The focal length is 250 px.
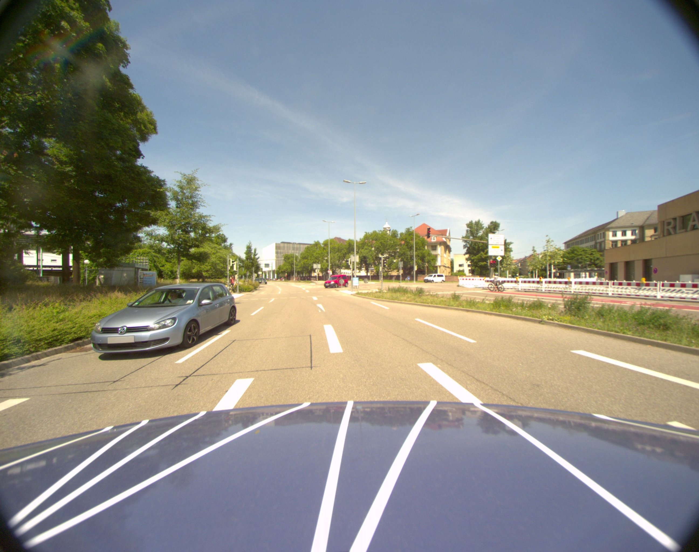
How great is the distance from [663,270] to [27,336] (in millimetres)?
37427

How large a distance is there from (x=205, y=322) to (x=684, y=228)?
1315 inches

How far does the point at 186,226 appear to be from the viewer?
39.3 feet

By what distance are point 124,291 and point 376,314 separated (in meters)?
20.9

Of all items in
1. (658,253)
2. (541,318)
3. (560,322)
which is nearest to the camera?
(560,322)

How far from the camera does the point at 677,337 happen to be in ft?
16.6

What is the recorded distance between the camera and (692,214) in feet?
60.3

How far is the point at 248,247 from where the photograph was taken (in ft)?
100

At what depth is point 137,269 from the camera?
2447 centimetres

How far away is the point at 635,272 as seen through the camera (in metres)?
24.6

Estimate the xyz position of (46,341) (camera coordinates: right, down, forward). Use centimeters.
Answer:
(-671, 138, 541)

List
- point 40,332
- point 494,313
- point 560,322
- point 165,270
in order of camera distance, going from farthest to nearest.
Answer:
point 165,270
point 494,313
point 560,322
point 40,332

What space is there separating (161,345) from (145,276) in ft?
81.4

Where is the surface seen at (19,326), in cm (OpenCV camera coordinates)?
(-756, 110, 559)

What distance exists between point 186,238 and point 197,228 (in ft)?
2.65

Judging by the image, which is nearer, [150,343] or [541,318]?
[150,343]

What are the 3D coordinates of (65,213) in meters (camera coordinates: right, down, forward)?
(-13.24, -3.01, 11.40)

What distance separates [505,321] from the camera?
8085 millimetres

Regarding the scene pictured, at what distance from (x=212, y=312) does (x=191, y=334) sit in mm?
1181

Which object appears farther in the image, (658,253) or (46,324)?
(658,253)

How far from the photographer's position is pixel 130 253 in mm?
17675

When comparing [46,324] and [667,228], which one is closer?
[46,324]

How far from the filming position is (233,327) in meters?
8.29
